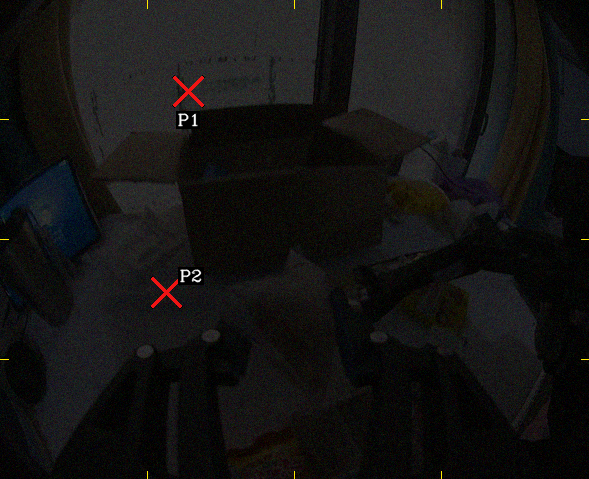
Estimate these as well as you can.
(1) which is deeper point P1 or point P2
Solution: point P1
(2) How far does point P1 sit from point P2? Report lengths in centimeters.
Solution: 172.0
